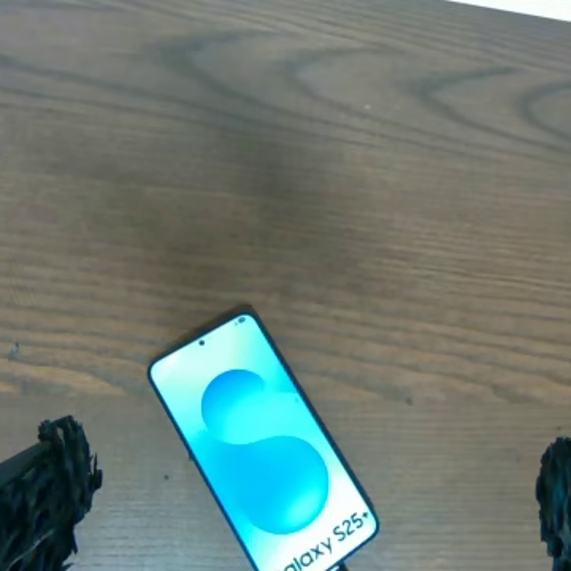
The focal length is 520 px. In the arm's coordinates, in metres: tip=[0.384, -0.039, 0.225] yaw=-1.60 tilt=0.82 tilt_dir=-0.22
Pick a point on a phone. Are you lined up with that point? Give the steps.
Phone: at (283, 482)
Spot straight below the gripper: (237, 467)
Offset right in the image ≈ 0.027 m
Offset up in the image ≈ -0.008 m
Image right, in the arm's axes = (cos(yaw), sin(yaw)) = (cos(-1.60), sin(-1.60)) = (-0.029, -1.000)
Image up, in the arm's axes = (-sin(yaw), cos(yaw)) = (1.000, -0.029)
Move = offset right × image right + offset up × image up = 0.027 × (-0.029, -1.000) + (-0.008) × (1.000, -0.029) = (-0.009, -0.027) m
New position = tip + move = (0.384, -0.039) + (-0.009, -0.027) = (0.375, -0.066) m
Distance to move = √((-0.009)² + (-0.027)²) = 0.028 m
Lined up (within 0.02 m)? 0.028 ≥ 0.02, so no
